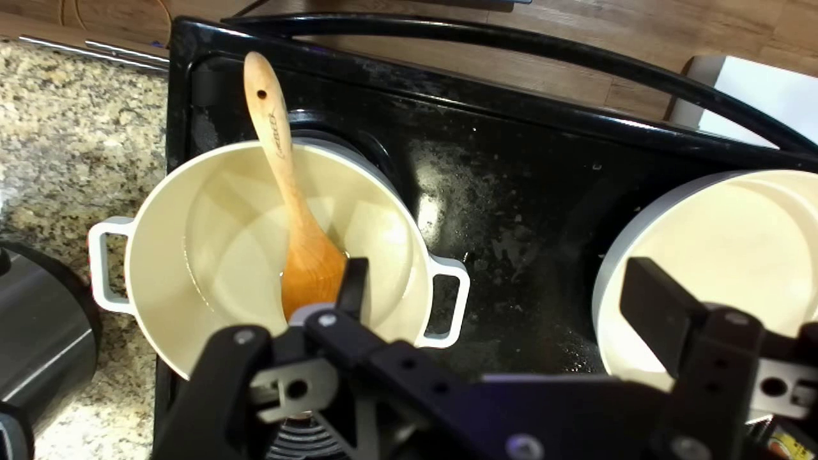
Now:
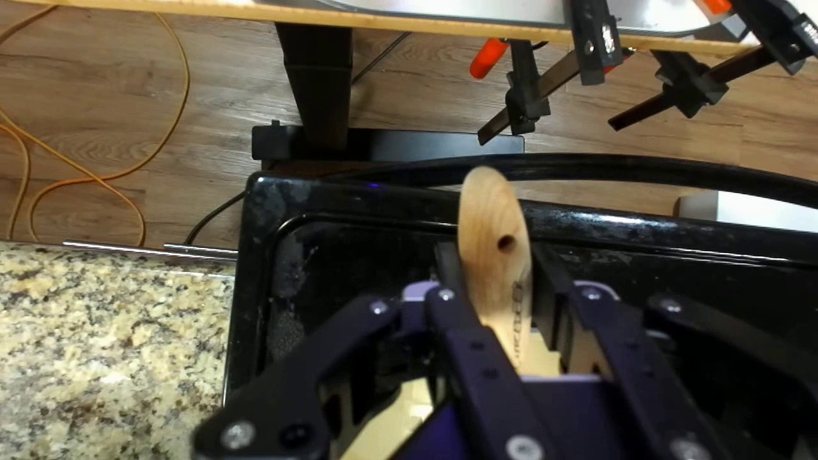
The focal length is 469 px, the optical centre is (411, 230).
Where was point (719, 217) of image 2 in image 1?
[718, 83]
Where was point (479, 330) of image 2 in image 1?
on the gripper
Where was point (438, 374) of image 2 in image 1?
on the gripper
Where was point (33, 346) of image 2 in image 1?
[61, 115]
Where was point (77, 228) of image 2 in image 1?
[115, 19]
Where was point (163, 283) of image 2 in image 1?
[136, 85]
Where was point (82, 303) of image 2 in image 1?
[86, 92]
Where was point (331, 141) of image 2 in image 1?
out of view
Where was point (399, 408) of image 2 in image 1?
[267, 183]
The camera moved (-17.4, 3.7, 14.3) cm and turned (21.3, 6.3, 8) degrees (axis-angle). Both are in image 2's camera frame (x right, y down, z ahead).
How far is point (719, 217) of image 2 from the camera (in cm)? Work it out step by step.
Match in image 1: (718, 83)
Lens distortion: small
Without the rotation = (718, 83) rotated by (-21.3, -6.3, -8) degrees = (626, 232)
Shift in x = 626 − 719 = -93 px
Pixels from centre = 626 − 411 = 215 px
Depth = (focal length × move right − pixels from centre × move ahead) ÷ shift = (469 × (-17.4) − 215 × 14.3) ÷ (-93) = (-8160.6 − 3074.5) ÷ (-93) = -11235.1 ÷ (-93) = 120.8 cm
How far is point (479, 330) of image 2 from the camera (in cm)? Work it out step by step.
Match in image 1: it moves with the camera, so can't triangulate
Depth ≈ 10.2 cm
